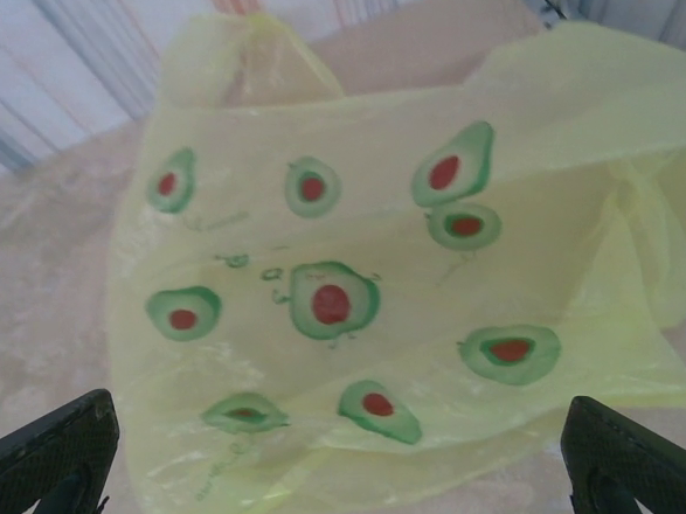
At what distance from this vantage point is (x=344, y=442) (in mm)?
260

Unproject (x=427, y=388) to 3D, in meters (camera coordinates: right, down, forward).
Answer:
(0.048, 0.076, 0.264)

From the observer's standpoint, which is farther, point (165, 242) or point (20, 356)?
point (20, 356)

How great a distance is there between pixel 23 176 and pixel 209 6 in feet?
0.834

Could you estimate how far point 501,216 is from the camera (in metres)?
0.306

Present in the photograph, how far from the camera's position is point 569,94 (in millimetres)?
246

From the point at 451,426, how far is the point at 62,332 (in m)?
0.307

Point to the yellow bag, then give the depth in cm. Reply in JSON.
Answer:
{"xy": [351, 300], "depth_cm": 29.9}

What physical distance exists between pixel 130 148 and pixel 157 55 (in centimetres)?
9.0

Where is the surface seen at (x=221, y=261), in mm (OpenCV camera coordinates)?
(-83, 3, 312)

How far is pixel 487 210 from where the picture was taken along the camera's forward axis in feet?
1.024

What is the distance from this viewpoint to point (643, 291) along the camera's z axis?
0.236 metres

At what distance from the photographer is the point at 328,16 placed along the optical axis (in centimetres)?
43.6

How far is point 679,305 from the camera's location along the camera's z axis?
0.232 meters

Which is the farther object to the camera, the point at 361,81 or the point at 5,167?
the point at 5,167

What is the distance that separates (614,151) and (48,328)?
16.31 inches

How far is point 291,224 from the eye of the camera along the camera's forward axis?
286 millimetres
